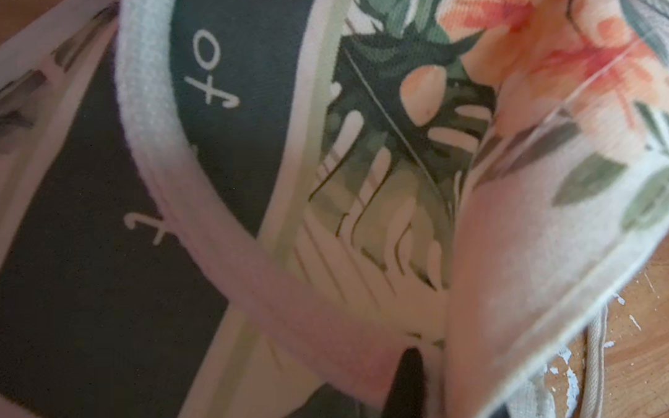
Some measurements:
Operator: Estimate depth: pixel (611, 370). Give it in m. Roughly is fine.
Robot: Its depth is about 0.37m.
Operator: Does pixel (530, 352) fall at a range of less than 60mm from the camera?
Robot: no
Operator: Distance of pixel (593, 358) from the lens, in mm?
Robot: Depth: 361mm.
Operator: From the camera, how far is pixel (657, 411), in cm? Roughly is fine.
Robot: Depth: 38cm.
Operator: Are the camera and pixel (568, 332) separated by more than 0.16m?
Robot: no
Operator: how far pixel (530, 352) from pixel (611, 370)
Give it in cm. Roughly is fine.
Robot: It's about 39cm.
